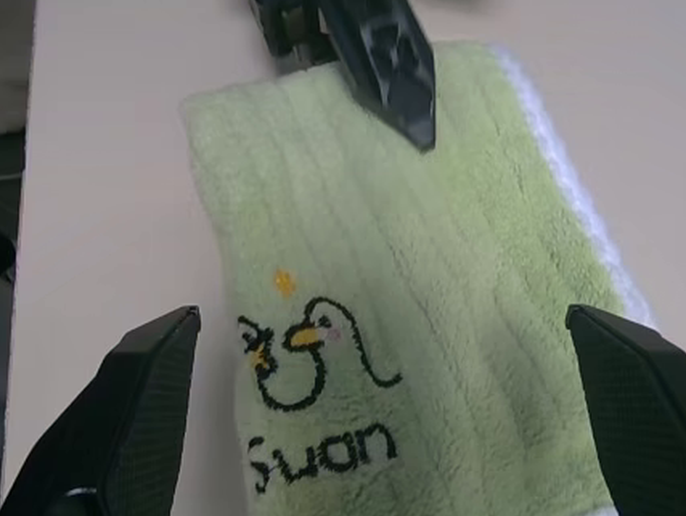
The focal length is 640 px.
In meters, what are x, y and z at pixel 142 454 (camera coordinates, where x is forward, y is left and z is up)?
(0.090, 0.029, -0.029)

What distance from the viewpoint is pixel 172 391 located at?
0.107 metres

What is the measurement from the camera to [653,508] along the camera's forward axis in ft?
0.300

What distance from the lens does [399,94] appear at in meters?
0.215

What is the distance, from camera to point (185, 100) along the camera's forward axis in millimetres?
238

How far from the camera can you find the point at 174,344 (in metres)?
0.109

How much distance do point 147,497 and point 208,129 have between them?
16.0 centimetres

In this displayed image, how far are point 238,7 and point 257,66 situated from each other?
0.033 metres

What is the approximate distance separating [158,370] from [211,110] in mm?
152

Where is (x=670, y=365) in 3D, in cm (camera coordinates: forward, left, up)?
(9.6, -5.0, -1.7)

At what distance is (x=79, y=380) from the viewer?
19.5 cm

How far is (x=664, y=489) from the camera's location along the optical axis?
0.291 ft

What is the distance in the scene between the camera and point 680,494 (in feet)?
0.276
